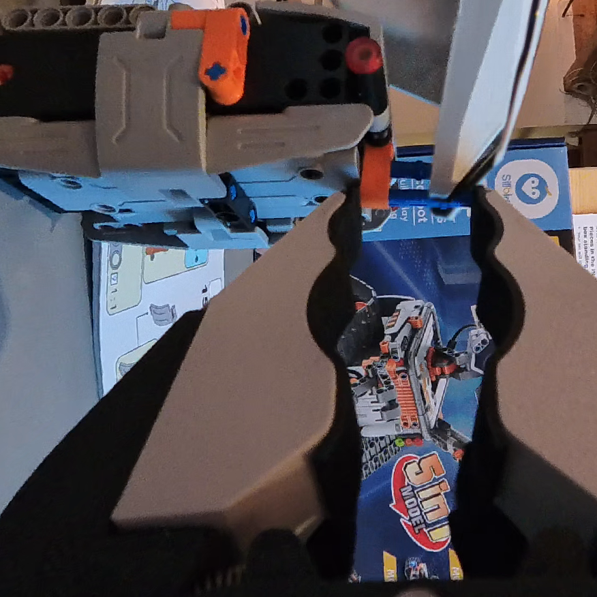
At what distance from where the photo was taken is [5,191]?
0.595ft

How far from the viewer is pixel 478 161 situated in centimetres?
13.9

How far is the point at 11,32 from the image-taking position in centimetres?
14.7

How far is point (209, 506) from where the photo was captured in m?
0.07

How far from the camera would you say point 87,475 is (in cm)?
7.8

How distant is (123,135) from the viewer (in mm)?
132

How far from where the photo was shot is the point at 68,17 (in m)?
0.14

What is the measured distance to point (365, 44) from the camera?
121mm

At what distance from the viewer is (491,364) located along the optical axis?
0.263ft

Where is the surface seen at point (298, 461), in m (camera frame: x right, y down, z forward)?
(0.001, 0.020, 0.073)
